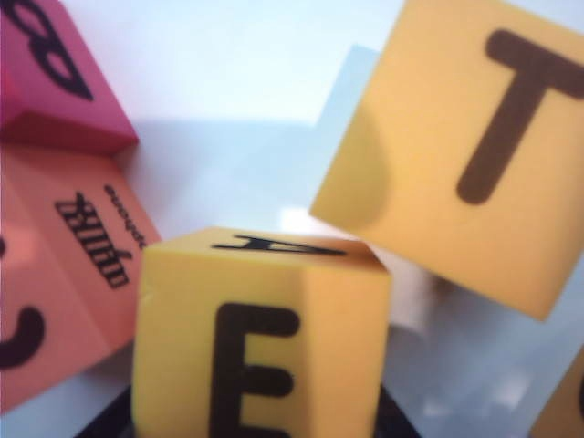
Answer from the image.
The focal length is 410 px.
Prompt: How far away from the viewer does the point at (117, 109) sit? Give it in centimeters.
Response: It's about 12.5 cm away.

